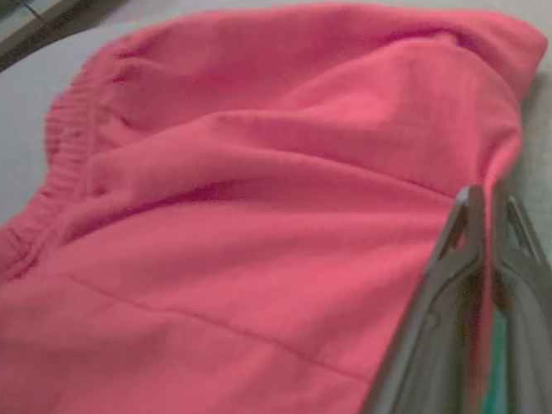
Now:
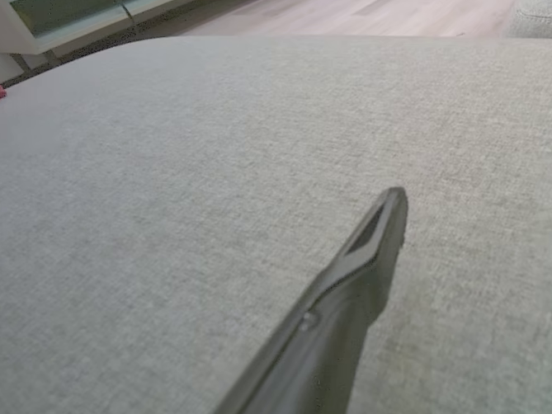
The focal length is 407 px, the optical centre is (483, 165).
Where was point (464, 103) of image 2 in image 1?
hidden
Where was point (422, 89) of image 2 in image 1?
hidden
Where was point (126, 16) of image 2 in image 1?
[33, 16]
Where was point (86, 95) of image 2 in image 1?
[28, 102]
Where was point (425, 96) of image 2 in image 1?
hidden
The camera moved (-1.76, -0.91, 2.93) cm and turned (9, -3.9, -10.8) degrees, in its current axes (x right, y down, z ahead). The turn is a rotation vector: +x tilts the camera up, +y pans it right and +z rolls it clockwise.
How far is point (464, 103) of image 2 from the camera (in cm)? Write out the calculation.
Same point in image 1: hidden, so can't triangulate
Estimated depth: about 18.3 cm
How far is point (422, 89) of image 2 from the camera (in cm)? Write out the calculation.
Same point in image 1: hidden, so can't triangulate
Estimated depth: about 20.4 cm
